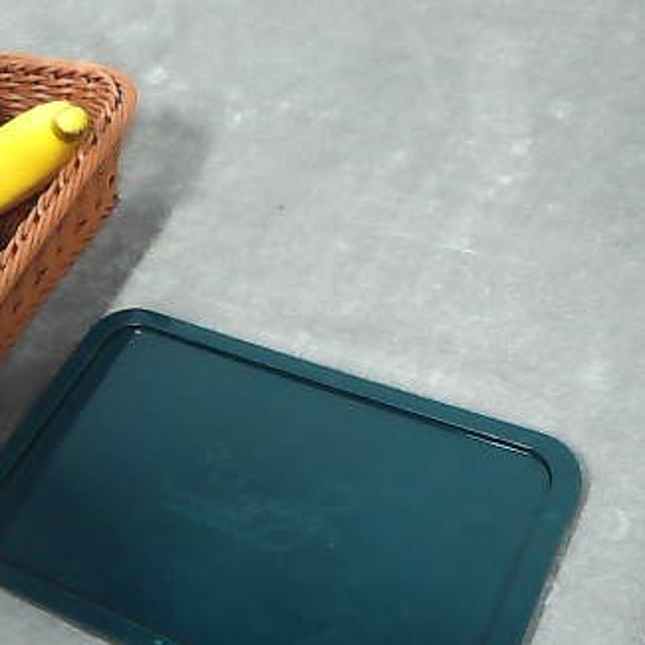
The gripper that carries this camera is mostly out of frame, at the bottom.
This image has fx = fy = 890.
### How far ahead of your fingertips is the dark green tray at column 262, row 536, counting only the way the gripper faces?
(A) 25.4 centimeters
(B) 40.4 centimeters
(C) 64.2 centimeters
(A)

### Tell me the sideways offset of the dark green tray at column 262, row 536 relative to the end effector.
(A) right: 2.5 centimeters
(B) left: 2.5 centimeters
(B)

